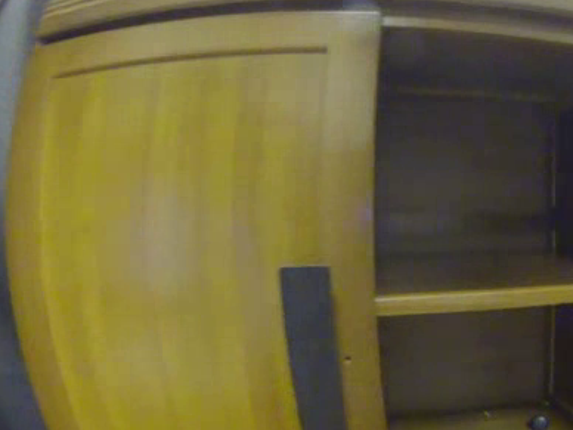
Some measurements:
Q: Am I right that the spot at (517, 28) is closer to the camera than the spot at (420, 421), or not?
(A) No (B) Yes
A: B
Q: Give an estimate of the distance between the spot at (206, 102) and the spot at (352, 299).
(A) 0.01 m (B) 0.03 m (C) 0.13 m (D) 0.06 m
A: C
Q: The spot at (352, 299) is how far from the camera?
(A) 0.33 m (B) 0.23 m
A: B
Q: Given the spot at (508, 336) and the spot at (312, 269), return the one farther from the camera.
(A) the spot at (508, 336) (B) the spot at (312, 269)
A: A
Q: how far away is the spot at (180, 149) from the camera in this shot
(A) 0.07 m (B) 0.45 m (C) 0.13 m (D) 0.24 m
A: D
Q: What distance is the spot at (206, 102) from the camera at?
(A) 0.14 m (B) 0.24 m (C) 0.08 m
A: B
